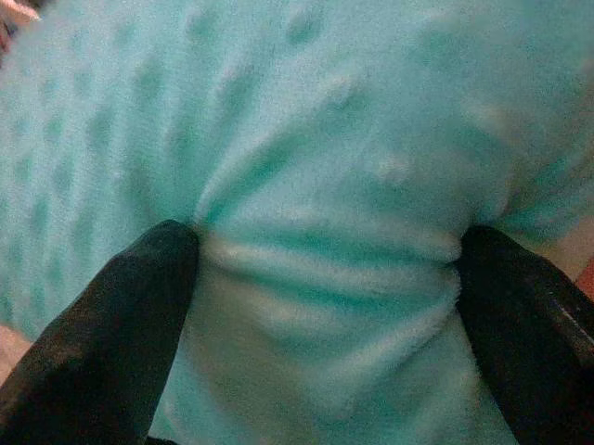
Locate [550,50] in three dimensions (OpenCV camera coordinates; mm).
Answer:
(47, -31, 71)

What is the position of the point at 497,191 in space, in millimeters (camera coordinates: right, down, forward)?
(42, -5, 80)

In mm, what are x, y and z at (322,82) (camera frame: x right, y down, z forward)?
(5, -26, 74)

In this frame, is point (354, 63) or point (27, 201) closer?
point (354, 63)

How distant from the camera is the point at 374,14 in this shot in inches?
2.81

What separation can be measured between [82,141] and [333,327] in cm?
8.3

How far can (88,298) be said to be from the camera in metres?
0.063

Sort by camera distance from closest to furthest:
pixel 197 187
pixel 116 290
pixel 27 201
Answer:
1. pixel 116 290
2. pixel 197 187
3. pixel 27 201

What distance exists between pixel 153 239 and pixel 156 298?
0.015 meters

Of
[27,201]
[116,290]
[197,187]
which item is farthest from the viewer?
[27,201]

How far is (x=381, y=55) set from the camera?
2.80 inches

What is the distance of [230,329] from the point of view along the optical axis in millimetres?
91

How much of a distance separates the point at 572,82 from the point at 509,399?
6.4 centimetres

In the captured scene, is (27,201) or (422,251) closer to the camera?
(422,251)

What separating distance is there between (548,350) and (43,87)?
0.150 metres

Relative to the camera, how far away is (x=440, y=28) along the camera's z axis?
6.8 cm

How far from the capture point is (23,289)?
0.406 ft

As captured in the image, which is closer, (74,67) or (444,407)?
(444,407)

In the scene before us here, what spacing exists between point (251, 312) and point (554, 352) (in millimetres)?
59

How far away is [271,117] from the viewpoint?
0.080m

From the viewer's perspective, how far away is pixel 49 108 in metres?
0.114

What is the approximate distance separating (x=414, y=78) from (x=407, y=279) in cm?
4.0

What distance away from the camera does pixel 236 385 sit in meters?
0.091
